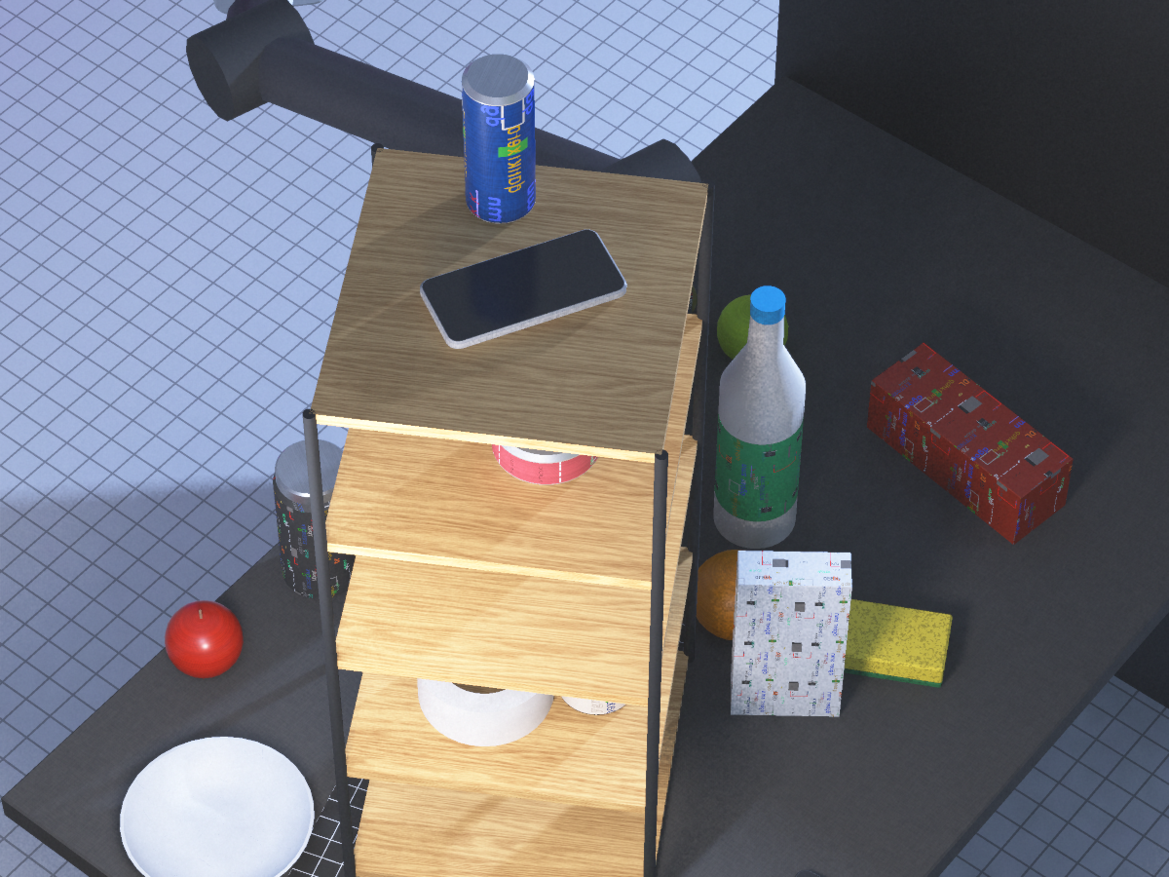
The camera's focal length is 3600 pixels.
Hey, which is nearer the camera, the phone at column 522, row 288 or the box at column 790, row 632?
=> phone
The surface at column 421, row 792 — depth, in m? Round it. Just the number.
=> 3.1
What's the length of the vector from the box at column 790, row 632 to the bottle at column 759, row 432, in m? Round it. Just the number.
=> 0.2
